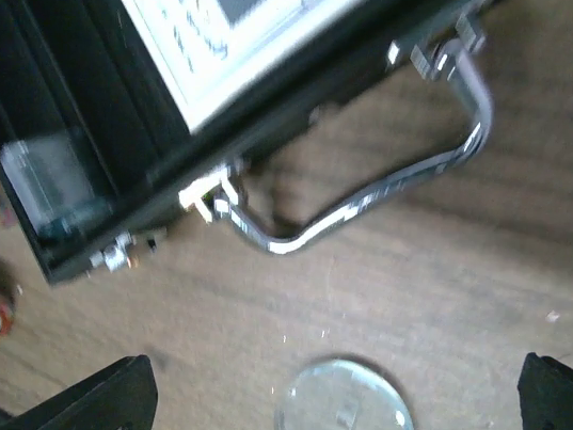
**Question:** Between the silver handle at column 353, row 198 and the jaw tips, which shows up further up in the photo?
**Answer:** The silver handle at column 353, row 198

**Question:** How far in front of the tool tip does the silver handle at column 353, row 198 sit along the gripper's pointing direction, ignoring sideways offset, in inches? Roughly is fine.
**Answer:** Approx. 3in

